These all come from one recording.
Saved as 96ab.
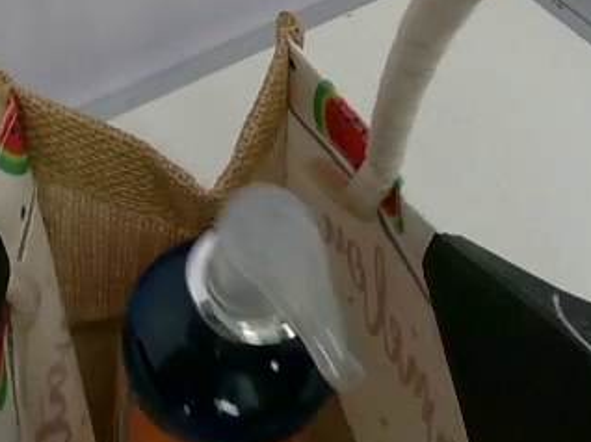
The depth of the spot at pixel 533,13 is 474 mm.
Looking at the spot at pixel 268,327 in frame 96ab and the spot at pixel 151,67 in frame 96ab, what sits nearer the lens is the spot at pixel 268,327 in frame 96ab.
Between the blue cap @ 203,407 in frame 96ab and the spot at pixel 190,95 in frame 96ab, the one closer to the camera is the blue cap @ 203,407 in frame 96ab.
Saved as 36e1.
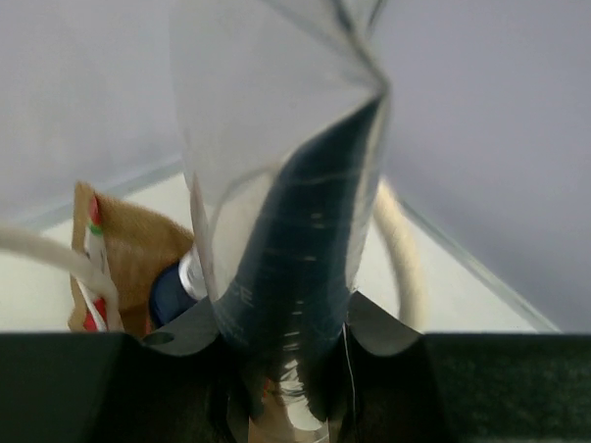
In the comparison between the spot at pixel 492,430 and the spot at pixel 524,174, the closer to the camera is the spot at pixel 492,430.
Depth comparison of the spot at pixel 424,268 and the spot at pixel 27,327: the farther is the spot at pixel 424,268.
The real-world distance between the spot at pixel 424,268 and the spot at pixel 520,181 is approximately 172 mm.
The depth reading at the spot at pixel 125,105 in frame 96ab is 399 mm.
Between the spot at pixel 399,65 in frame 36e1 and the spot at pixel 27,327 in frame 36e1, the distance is 514 mm.
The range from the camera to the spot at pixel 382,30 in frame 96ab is 453 mm.
